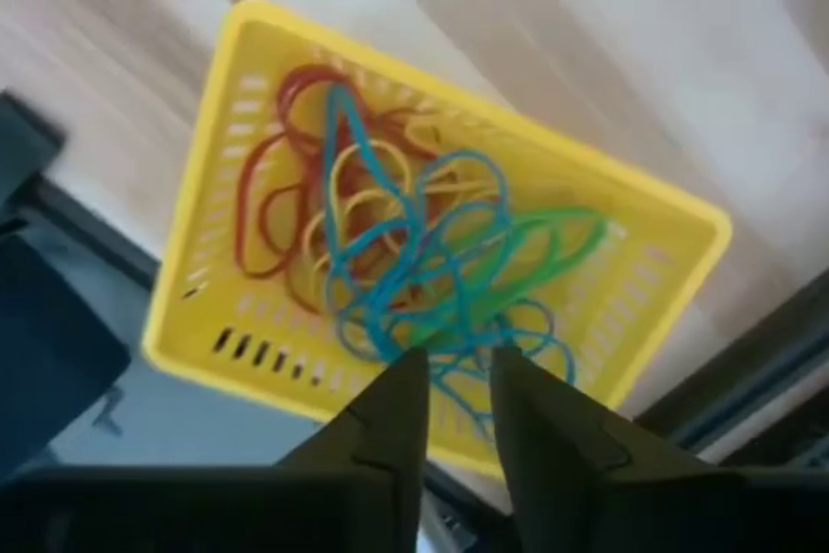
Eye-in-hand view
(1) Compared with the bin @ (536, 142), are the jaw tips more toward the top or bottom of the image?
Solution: bottom
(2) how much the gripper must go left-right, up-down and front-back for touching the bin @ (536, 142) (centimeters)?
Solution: right by 2.2, then up by 4.3, then forward by 4.5
